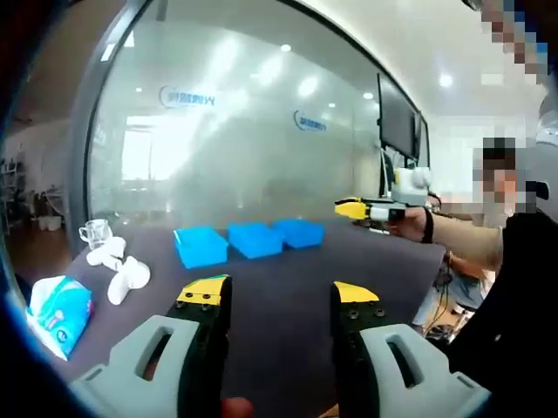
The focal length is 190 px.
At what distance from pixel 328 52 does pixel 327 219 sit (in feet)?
3.73

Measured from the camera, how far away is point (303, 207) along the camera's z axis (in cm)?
96.5

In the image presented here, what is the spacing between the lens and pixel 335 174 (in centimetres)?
106.6

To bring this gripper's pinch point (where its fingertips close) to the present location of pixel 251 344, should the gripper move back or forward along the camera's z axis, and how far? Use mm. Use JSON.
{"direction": "forward", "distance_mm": 70}

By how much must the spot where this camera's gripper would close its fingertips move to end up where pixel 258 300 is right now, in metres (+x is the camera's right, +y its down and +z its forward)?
(-0.044, 0.126, 0.179)

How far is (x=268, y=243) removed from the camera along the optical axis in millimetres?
515

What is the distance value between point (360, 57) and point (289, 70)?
0.90 m

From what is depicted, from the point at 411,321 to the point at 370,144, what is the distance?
4.297ft

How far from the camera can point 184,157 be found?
0.61m

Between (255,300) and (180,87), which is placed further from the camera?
(180,87)

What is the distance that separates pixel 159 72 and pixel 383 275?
3.397 ft

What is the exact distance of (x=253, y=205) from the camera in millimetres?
803

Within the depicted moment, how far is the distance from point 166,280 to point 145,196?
1.290 feet

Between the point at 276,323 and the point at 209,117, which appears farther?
the point at 209,117

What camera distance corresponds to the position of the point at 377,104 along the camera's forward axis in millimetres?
1292

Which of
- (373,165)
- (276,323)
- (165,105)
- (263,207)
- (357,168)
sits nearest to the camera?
(276,323)

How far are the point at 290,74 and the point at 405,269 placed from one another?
3.277 feet

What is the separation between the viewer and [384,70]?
1410mm

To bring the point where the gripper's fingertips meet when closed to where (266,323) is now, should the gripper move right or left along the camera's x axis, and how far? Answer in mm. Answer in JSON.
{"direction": "left", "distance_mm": 25}

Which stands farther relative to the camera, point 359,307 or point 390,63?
point 390,63

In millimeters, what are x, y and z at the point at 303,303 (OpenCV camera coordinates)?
(36, 180, 300)

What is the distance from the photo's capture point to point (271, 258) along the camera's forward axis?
1.686 ft

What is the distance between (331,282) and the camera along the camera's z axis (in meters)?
0.38

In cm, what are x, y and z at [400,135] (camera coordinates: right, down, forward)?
(65.1, -38.3, 83.7)

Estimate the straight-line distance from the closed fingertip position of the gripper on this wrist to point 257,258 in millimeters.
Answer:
401

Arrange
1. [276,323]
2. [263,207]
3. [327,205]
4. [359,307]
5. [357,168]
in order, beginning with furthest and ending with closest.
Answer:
[357,168] > [327,205] > [263,207] > [276,323] > [359,307]

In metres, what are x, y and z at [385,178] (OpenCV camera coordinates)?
(0.542, -0.133, 0.878)
